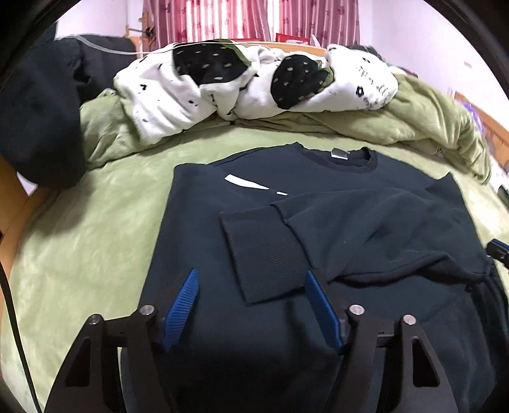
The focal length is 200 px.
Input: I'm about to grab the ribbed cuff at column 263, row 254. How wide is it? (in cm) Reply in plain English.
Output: The breadth of the ribbed cuff at column 263, row 254 is about 6.1 cm.
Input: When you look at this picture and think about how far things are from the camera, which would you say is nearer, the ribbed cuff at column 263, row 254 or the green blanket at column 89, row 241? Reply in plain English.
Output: Looking at the ribbed cuff at column 263, row 254 and the green blanket at column 89, row 241, the camera sits closer to the ribbed cuff.
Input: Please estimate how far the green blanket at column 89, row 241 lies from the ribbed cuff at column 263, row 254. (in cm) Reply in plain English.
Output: The actual distance between the green blanket at column 89, row 241 and the ribbed cuff at column 263, row 254 is close to 23.5 cm.
